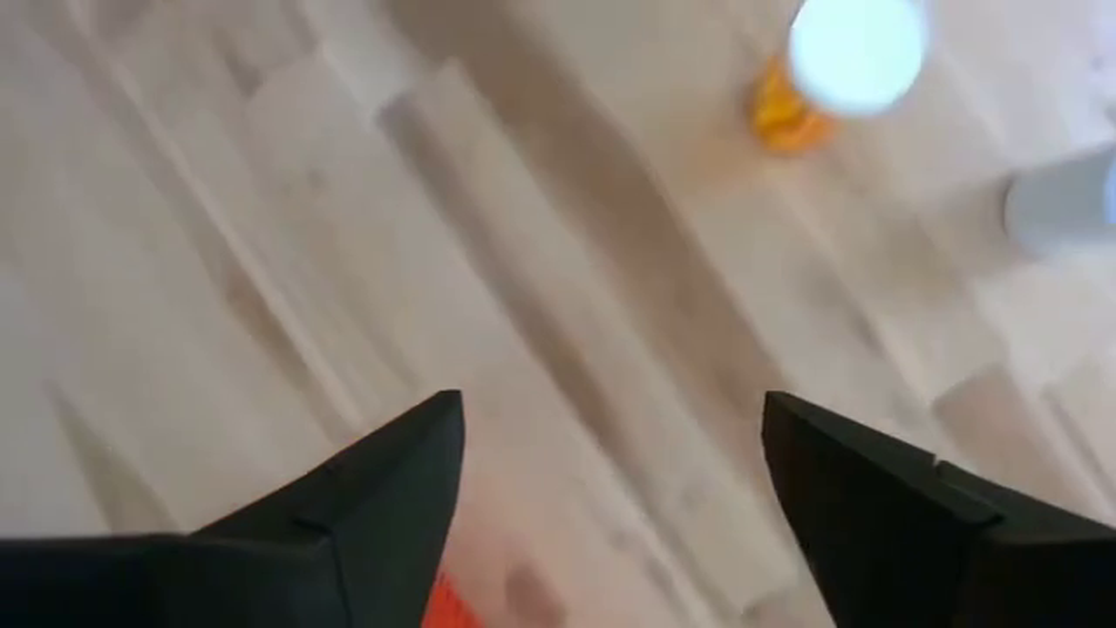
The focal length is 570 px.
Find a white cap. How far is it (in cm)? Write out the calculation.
Pixel: (858, 37)
Edges: (789, 58), (923, 58)
Size in the image = 923 - 789 = 134 px
Real size ≈ 4.3 cm
Distance from the camera = focal length * real size / size in the image = 570 * 4.3 / 134 = 18.3 cm
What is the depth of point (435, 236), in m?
0.254
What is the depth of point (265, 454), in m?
0.257
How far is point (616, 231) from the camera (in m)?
0.252
